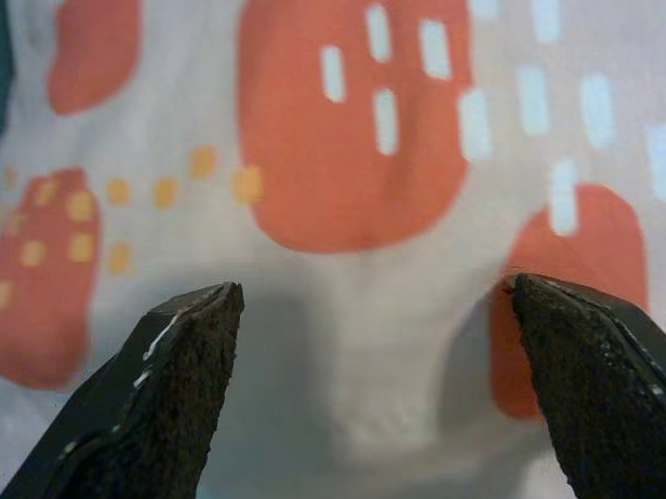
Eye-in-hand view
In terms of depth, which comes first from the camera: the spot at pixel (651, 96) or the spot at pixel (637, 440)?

spot at pixel (637, 440)

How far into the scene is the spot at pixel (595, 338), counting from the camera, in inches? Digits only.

2.8

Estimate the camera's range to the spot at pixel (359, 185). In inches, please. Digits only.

4.5

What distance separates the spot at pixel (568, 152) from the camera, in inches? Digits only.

4.0

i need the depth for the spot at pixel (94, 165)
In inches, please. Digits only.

5.6

